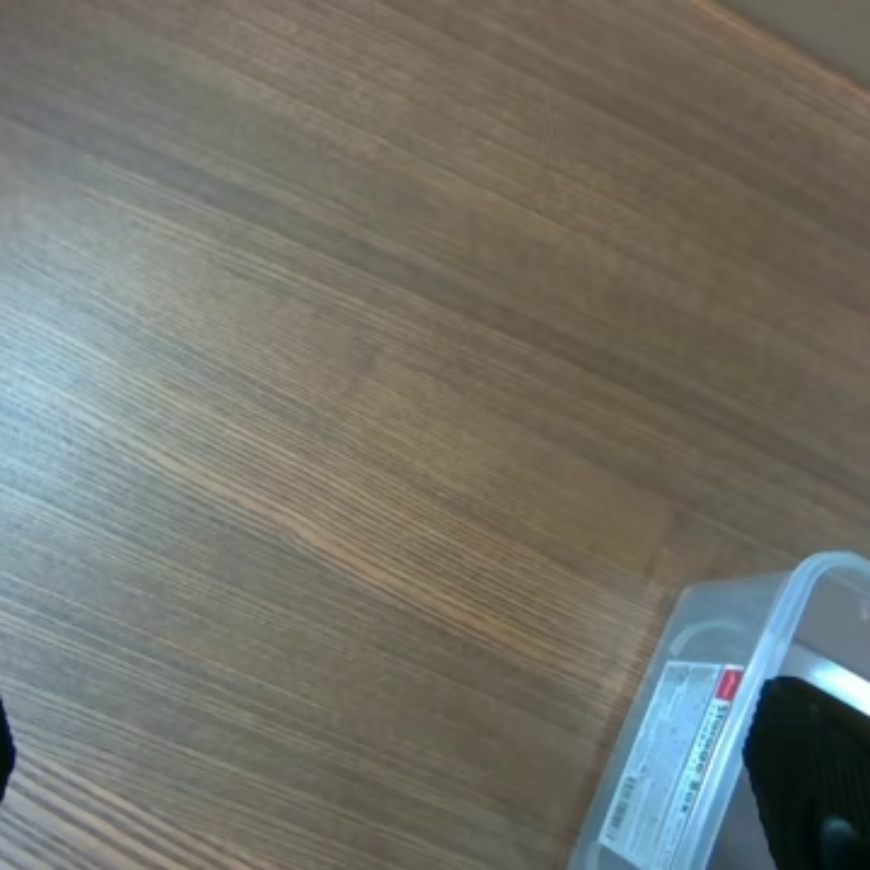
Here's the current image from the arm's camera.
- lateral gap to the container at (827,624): Right 8.3 inches.
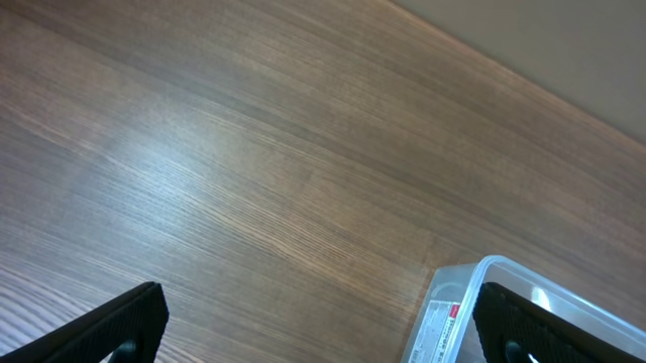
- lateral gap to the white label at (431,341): Right 4.0 inches.
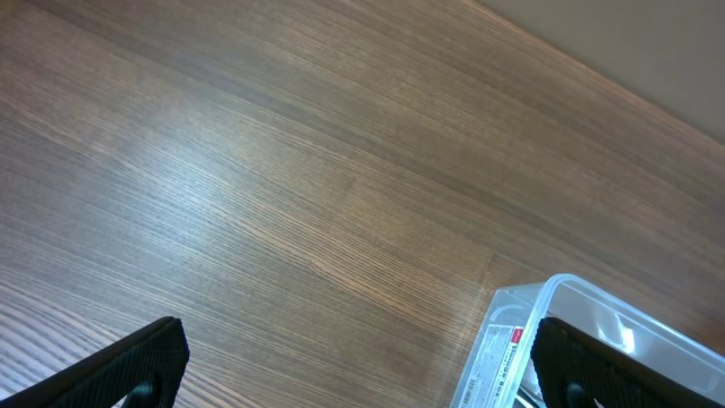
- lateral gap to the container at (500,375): Right 4.2 inches.
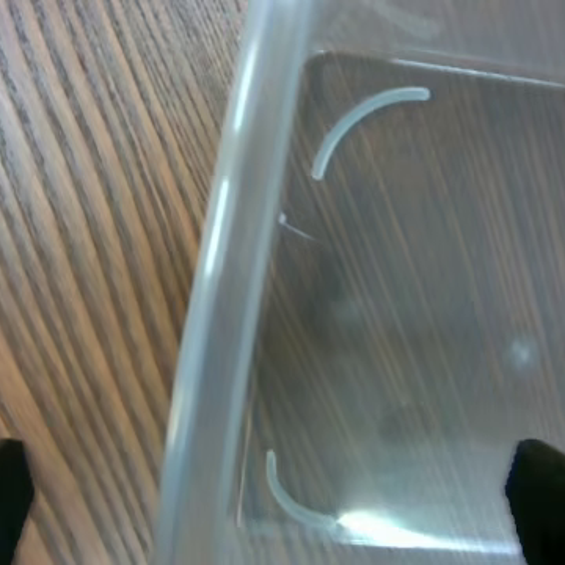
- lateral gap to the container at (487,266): Right 2.6 inches.
